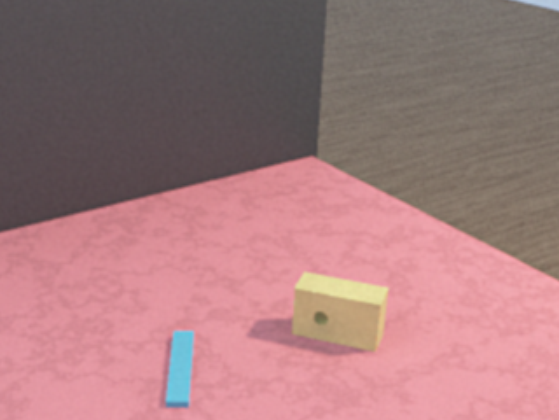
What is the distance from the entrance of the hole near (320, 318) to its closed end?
1.3 cm
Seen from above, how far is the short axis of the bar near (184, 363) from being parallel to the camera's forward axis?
87 degrees
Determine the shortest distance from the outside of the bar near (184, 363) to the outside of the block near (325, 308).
12.7 cm
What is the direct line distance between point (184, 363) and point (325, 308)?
19.1 cm
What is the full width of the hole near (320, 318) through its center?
1.9 cm
